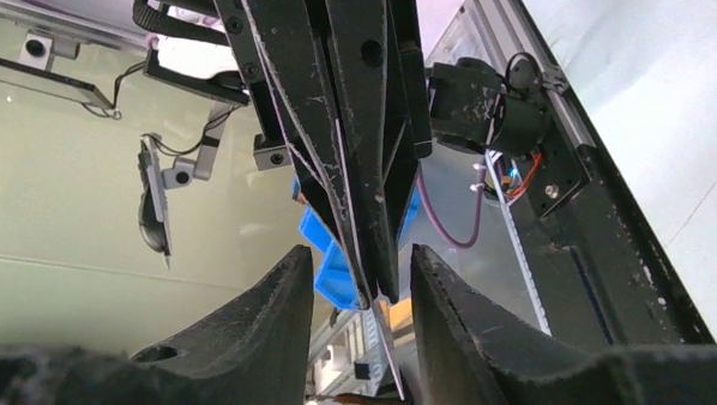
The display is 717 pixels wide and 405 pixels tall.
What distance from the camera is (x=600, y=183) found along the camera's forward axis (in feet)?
1.575

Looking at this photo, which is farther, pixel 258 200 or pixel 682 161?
pixel 258 200

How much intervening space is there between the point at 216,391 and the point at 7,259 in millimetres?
1881

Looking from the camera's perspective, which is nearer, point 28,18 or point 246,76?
point 246,76

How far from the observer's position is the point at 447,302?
97 mm

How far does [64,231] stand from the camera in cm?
156.9

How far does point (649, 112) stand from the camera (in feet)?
1.476

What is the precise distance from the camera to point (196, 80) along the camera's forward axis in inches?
20.48

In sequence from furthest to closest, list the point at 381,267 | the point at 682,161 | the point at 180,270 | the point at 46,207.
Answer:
the point at 180,270, the point at 46,207, the point at 682,161, the point at 381,267

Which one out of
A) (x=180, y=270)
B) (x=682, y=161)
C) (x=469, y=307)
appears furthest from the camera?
(x=180, y=270)

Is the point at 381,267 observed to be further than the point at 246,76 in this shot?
No

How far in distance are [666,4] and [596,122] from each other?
0.119m

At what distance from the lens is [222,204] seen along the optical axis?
1631mm

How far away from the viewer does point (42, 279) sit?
1.660 metres

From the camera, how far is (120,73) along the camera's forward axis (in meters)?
0.834

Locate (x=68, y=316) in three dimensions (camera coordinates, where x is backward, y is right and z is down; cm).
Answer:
(-177.4, -99.2, 39.2)

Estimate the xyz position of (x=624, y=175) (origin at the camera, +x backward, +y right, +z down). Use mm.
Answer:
(-462, 241, -25)

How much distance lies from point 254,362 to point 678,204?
43.9cm

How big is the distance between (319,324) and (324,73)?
3.072 ft

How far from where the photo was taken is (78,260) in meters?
1.638

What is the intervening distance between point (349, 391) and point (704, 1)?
2.341ft

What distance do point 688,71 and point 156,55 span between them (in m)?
0.476

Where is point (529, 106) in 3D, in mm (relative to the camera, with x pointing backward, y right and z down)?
(-553, 185, -105)
